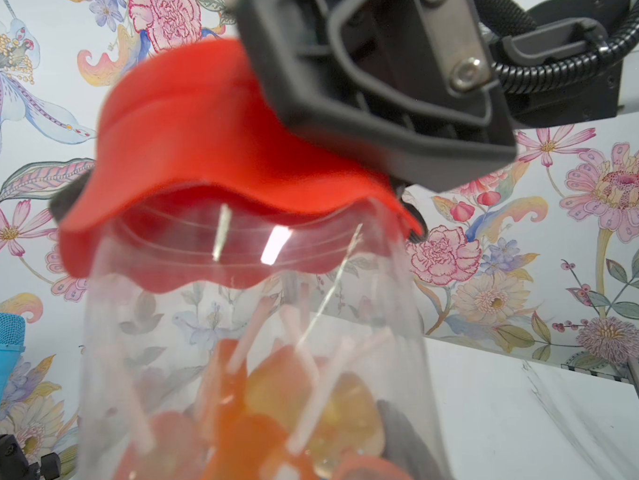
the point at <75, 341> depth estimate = 0.48 metres
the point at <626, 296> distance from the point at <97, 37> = 0.99 metres
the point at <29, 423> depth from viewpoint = 0.43 metres
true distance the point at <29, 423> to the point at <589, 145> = 0.98 metres
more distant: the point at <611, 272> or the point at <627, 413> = the point at <611, 272>
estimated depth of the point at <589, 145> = 0.57 metres
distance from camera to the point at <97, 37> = 0.50 metres
